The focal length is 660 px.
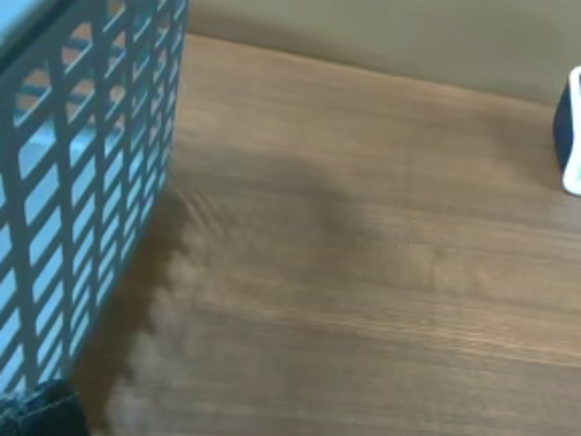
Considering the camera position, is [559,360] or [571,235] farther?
[571,235]

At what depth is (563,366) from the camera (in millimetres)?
461

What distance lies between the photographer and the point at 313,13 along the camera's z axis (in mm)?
729

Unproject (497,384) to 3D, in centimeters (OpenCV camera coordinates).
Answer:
(14.4, 11.7, 44.6)

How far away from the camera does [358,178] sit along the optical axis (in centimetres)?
60.1

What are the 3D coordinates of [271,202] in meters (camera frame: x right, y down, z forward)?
(-0.014, -0.013, 0.567)

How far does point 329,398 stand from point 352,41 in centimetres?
44.6

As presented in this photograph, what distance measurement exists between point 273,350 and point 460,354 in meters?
0.133

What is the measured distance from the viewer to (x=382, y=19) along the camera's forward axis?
71.7cm

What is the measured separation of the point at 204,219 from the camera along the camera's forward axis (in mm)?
546

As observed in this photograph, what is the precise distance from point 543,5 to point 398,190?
11.00 inches

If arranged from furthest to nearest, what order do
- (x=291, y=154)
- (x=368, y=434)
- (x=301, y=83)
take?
(x=301, y=83), (x=291, y=154), (x=368, y=434)

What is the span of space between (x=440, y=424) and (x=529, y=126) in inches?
15.83

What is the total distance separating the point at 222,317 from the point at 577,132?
1.213 ft

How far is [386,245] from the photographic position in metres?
0.541

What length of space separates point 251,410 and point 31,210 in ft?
0.657

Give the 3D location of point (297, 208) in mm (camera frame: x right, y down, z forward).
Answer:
(8, -8, 563)

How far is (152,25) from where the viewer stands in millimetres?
350

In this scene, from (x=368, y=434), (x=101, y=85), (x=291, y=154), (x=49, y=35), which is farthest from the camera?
(x=291, y=154)

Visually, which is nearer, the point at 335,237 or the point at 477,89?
the point at 335,237

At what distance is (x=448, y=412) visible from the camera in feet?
1.406

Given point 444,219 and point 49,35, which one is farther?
point 444,219

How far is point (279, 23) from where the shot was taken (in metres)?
0.745
